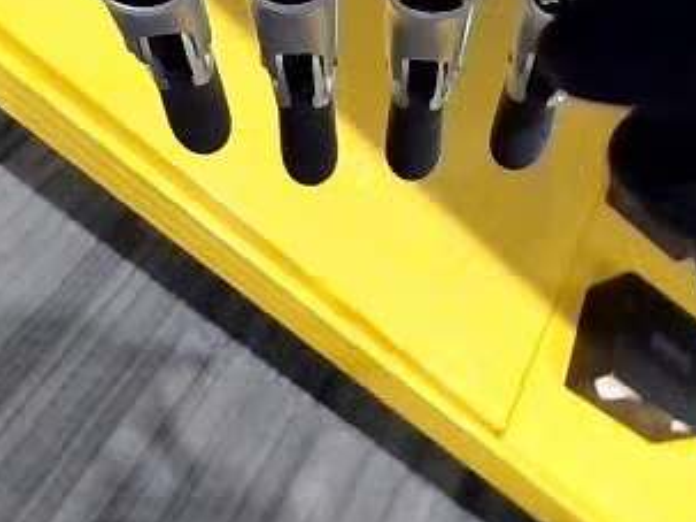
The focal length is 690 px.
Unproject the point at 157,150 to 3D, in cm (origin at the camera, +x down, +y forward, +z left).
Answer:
(-7.0, 46.3, 11.9)

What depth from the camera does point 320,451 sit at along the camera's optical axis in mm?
661

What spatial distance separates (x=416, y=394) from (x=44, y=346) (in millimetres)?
316

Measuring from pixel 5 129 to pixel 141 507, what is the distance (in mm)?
341

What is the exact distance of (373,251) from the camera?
1.584 feet

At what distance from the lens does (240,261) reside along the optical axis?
0.471 metres

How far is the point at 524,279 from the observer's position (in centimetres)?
53.0

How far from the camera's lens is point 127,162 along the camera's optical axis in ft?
1.499

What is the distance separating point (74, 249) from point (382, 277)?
0.988ft

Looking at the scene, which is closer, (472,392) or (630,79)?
(630,79)

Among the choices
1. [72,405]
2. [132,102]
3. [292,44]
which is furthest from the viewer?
[72,405]

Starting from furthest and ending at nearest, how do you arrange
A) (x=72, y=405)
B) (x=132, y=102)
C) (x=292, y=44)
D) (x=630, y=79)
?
(x=72, y=405), (x=132, y=102), (x=292, y=44), (x=630, y=79)

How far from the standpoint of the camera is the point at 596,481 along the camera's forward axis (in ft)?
1.642

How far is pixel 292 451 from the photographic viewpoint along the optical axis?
65.1cm

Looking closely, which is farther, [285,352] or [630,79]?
[285,352]

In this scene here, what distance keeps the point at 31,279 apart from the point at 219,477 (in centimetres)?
22.6

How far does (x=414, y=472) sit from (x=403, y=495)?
0.026 metres

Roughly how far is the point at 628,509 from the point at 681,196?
1.686ft

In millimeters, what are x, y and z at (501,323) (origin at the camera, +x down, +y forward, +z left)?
(46, 508, -115)

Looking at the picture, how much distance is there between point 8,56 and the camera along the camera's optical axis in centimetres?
45.5

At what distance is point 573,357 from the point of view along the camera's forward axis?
0.525 m

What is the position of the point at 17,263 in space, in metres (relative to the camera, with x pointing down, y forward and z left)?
(0.002, 0.617, 0.268)

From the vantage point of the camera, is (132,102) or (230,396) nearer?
(132,102)
